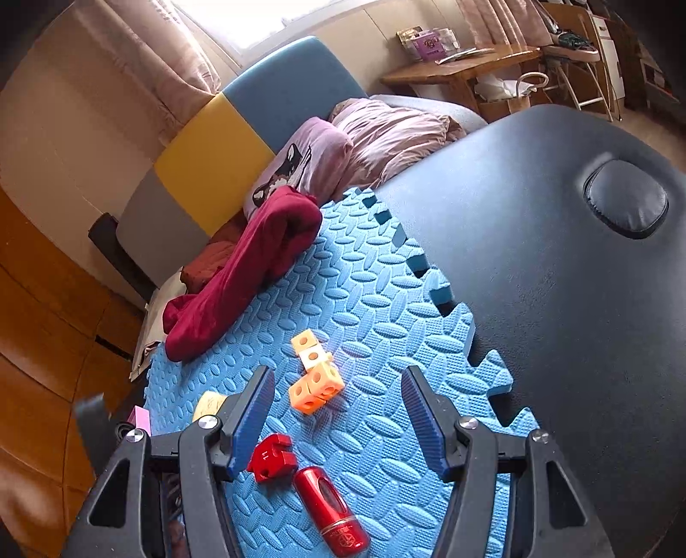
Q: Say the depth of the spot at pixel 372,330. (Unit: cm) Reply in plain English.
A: Roughly 21.5 cm from the viewpoint.
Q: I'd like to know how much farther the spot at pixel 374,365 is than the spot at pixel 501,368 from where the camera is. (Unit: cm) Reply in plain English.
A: Estimated 5.4 cm.
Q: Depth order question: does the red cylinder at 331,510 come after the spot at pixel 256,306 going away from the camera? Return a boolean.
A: False
